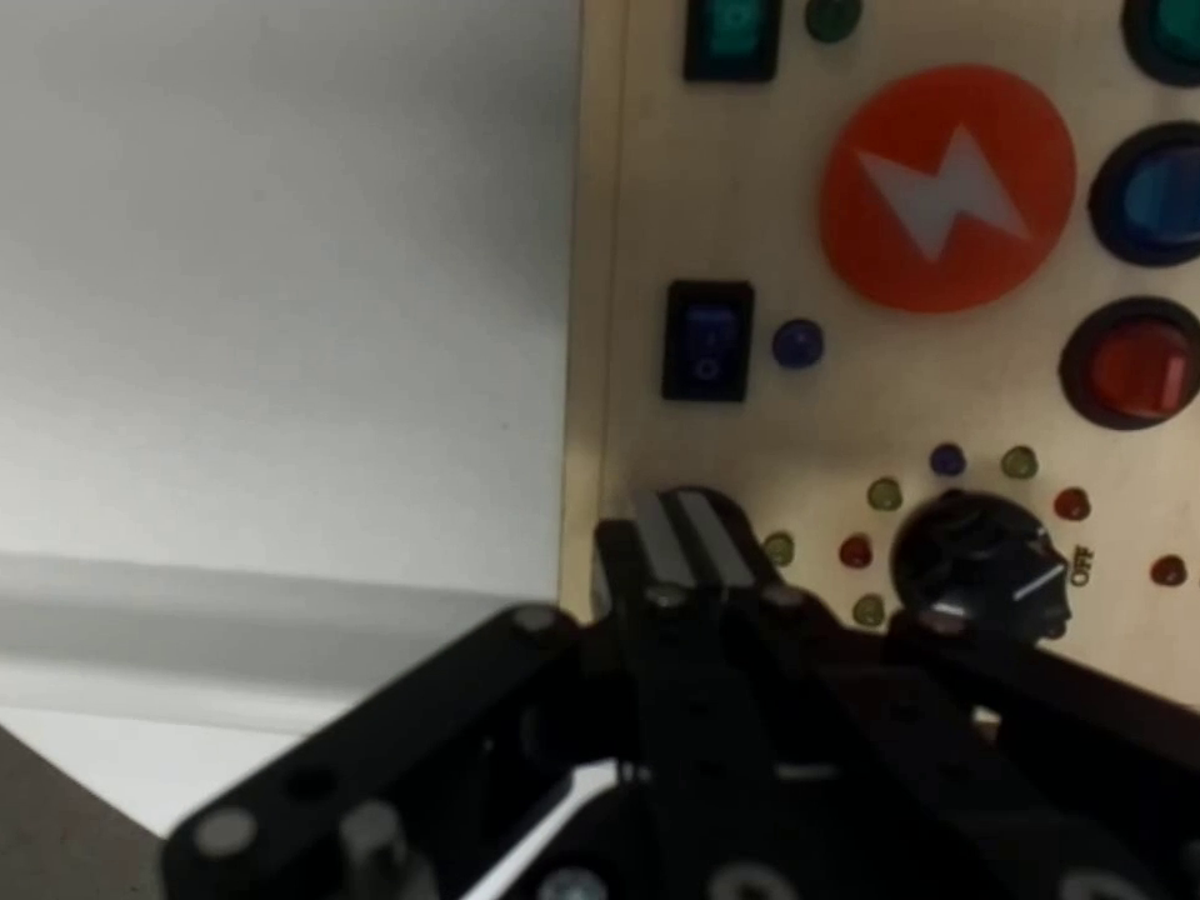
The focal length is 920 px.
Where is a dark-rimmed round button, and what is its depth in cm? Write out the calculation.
Pixel: (1168, 195)
Edge pixels: (1152, 129), (1185, 261)
Size in the image = √((1185 − 1152)² + (261 − 129)²) = 136 px
Actual size ≈ 2.2 cm
Distance from the camera = focal length × actual size ÷ size in the image = 920 × 2.2 ÷ 136 = 14.9 cm
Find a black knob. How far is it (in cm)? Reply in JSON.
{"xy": [979, 566], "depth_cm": 16.0}
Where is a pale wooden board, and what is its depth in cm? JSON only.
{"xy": [929, 379], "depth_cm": 16.2}
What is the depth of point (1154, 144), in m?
0.145
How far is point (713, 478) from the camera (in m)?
0.171
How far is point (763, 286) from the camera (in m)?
0.161
